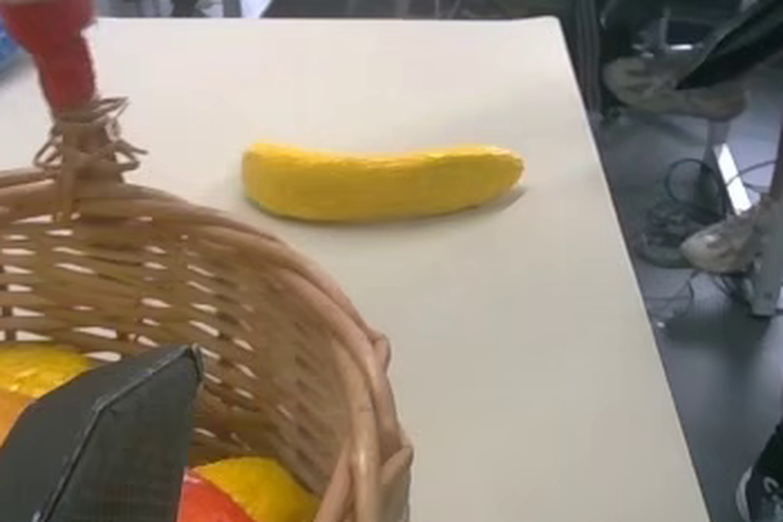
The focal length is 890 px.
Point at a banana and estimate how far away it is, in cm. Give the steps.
Position in the image: (296, 182)
Edges: (244, 182), (513, 184)
Size in the image = √((513 − 244)² + (184 − 182)²) = 269 px
Physical size ≈ 13.6 cm
Depth = focal length × physical size / size in the image = 890 × 13.6 / 269 = 45.0 cm
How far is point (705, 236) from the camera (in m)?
1.587
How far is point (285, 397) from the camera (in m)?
0.237
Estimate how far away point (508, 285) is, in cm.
39.6
